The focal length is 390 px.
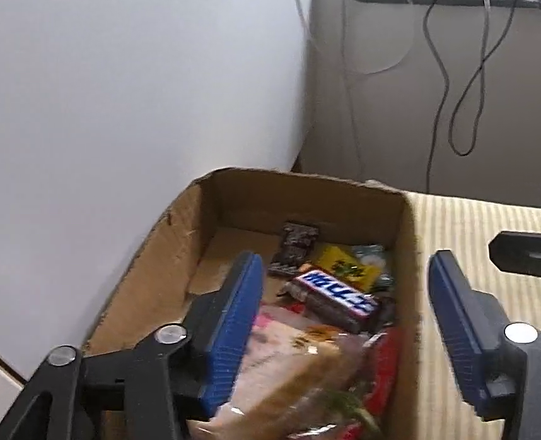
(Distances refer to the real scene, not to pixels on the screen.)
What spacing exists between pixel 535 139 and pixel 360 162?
328 millimetres

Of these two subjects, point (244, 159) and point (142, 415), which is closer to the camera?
point (142, 415)

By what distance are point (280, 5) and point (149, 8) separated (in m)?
0.26

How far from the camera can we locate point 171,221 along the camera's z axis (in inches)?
10.64

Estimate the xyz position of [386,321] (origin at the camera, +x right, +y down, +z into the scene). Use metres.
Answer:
(0.073, 0.068, 0.240)

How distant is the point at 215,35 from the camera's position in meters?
0.29

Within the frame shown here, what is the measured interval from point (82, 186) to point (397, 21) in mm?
524

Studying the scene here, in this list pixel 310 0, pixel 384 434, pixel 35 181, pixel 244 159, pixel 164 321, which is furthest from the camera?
pixel 310 0

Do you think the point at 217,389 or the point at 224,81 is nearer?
the point at 217,389

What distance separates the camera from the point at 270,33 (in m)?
0.41

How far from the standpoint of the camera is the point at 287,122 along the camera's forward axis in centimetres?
53.8

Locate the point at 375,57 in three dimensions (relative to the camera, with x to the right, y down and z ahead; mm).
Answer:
(166, -263, 572)

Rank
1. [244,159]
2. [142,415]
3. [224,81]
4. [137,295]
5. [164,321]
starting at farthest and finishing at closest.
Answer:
1. [244,159]
2. [224,81]
3. [164,321]
4. [137,295]
5. [142,415]

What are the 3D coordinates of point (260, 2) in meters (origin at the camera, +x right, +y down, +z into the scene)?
(-0.018, -0.218, 0.352)

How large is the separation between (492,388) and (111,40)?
215mm

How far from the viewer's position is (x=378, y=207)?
0.28 m

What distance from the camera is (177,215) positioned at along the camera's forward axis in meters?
0.28

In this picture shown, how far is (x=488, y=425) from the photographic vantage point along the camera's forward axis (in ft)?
0.63

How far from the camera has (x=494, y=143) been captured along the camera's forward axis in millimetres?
585

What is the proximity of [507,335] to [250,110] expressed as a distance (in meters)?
0.37

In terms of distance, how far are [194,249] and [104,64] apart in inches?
6.21

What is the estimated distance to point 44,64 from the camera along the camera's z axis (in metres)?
0.14

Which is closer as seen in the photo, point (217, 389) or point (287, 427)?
point (217, 389)
